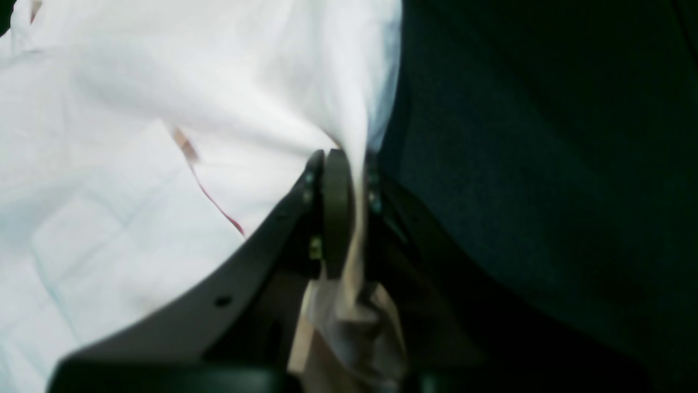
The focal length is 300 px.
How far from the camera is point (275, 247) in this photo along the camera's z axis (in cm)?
7.4

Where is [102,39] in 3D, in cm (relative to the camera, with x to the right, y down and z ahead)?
(-14.5, -9.2, 17.2)

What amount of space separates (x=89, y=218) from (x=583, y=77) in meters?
0.265

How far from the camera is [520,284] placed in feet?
0.441

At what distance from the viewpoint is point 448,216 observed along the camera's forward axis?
14.1cm

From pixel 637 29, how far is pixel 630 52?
1.3 cm

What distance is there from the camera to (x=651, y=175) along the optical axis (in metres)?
0.134

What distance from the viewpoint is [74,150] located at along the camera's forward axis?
170mm

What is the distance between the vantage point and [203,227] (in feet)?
0.474

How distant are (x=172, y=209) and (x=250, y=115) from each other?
63 millimetres

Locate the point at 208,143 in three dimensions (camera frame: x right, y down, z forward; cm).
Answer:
(-7.1, -2.7, 14.9)

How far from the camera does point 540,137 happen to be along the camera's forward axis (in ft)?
0.462

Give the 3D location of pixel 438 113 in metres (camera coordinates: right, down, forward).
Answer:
(0.044, -0.041, 0.148)

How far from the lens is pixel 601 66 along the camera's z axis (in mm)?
142

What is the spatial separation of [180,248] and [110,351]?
0.388ft

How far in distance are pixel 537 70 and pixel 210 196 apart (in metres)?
0.169

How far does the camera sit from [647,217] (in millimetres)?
132

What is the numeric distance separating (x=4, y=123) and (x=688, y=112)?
0.370 meters
